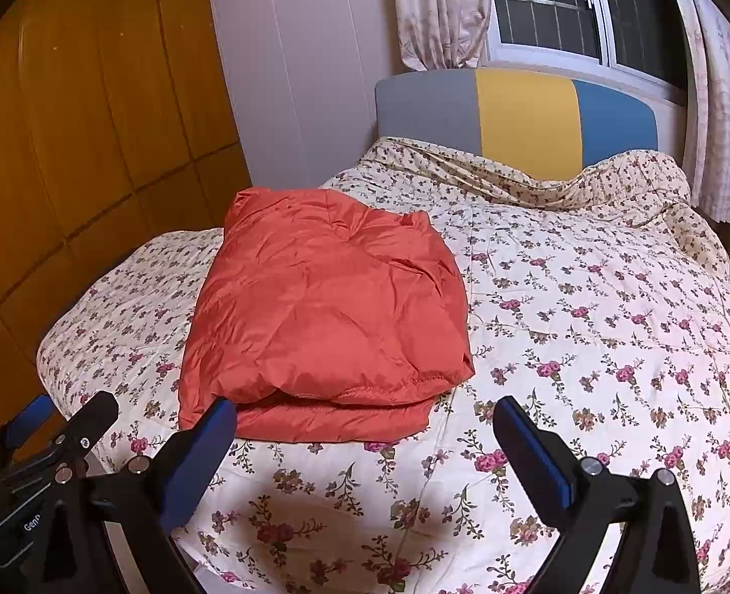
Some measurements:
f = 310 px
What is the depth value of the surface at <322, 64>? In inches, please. 46.6
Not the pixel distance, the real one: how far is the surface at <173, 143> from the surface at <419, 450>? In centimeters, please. 157.4
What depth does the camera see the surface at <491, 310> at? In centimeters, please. 36.1
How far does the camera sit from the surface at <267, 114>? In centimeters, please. 143.3
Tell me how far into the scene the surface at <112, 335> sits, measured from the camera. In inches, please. 17.6
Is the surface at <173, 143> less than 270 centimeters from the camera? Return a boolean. true
